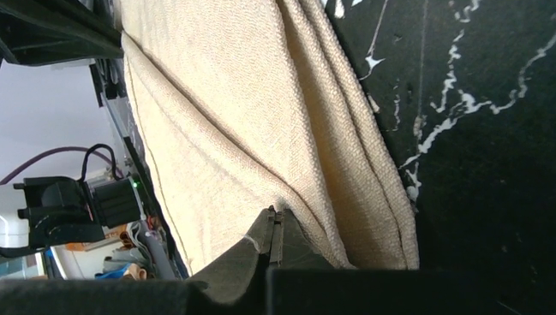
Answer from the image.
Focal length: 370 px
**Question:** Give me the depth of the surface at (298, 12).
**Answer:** 10.8 centimeters

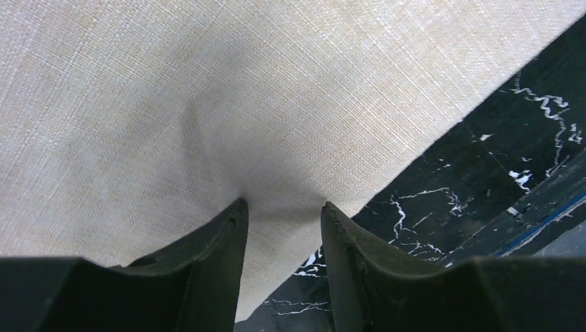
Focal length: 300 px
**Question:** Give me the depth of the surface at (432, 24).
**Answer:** 11.0 centimeters

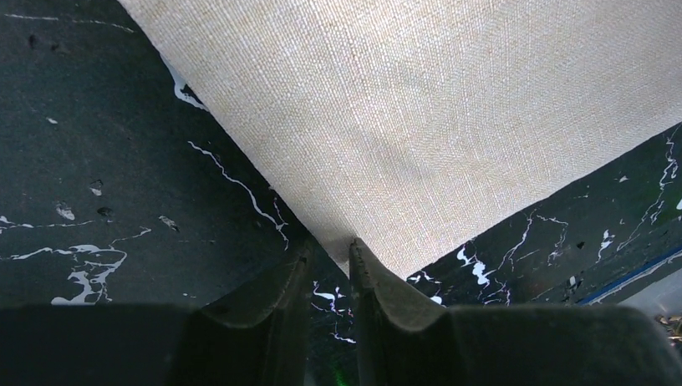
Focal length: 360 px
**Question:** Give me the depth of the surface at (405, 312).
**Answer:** 7.2 centimeters

